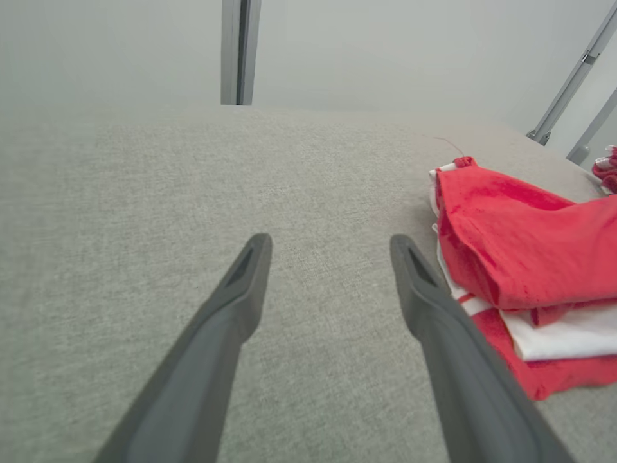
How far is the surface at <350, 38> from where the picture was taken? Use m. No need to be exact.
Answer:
That's 0.65 m.
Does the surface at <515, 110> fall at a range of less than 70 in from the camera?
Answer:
Yes.
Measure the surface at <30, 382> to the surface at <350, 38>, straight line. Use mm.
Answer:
733 mm
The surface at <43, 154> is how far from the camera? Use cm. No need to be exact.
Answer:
Estimated at 22 cm.
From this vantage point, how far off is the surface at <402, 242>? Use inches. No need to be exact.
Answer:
I'd say 4 in.
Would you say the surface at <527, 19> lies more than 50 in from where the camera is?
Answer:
No.
